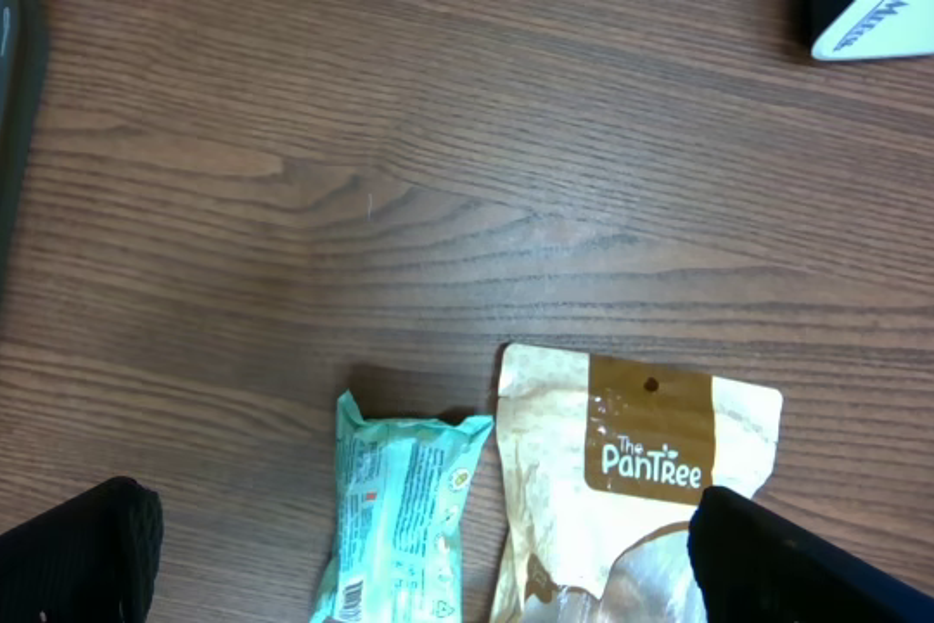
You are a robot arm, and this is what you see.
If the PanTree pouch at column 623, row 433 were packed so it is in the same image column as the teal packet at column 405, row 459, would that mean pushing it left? yes
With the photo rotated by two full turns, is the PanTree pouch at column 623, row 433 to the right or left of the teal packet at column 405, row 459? right
